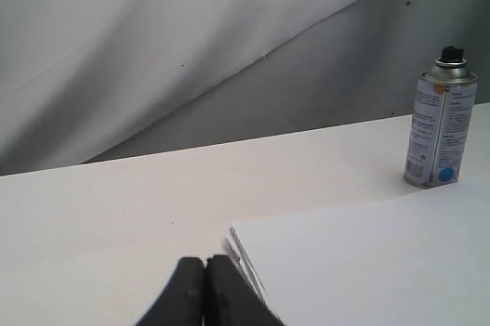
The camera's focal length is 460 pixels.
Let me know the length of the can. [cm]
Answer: 16
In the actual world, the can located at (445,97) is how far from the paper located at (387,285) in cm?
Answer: 23
